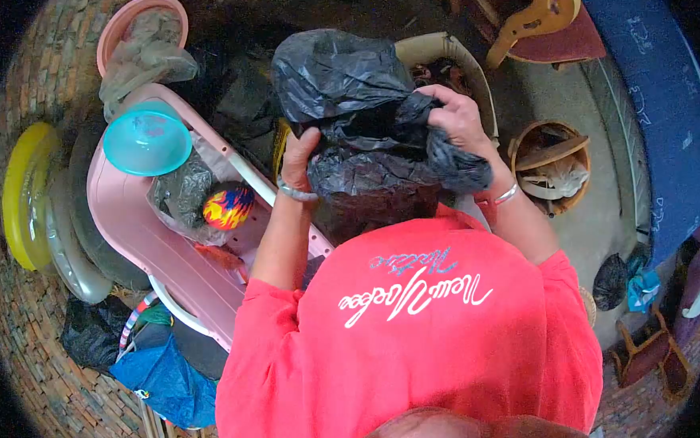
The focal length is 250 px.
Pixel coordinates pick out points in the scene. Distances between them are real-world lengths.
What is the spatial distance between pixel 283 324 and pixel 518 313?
0.793 feet

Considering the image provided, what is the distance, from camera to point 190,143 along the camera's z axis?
649mm

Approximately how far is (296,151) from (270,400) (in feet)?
0.93

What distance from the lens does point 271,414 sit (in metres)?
0.15

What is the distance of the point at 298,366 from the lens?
188mm

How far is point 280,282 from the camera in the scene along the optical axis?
347mm

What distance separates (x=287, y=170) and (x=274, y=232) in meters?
0.09

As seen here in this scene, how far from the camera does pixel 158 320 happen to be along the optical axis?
0.84m

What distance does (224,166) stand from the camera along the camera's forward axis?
2.637 ft

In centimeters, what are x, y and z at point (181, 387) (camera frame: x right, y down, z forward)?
(-87.2, 85.4, 81.4)

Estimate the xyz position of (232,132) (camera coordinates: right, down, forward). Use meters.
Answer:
(-0.455, -0.334, 0.835)

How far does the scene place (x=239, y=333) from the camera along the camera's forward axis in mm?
250

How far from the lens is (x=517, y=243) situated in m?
0.26

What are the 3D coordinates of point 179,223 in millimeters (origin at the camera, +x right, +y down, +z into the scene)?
(-667, 16, 794)

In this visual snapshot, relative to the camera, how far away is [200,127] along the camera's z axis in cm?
59.4
